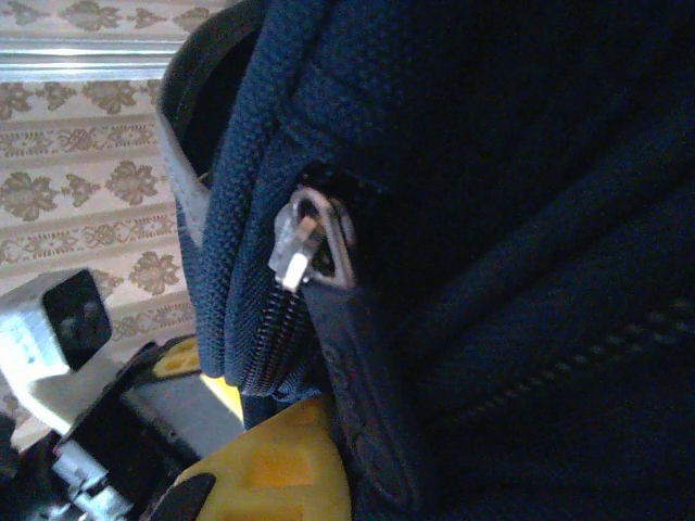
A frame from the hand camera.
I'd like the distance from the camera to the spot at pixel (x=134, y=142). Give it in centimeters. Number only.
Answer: 64.5
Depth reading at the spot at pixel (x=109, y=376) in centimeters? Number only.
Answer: 22.6
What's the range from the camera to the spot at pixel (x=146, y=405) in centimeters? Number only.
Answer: 20.3
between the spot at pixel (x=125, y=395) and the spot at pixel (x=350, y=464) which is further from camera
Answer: spot at pixel (x=125, y=395)
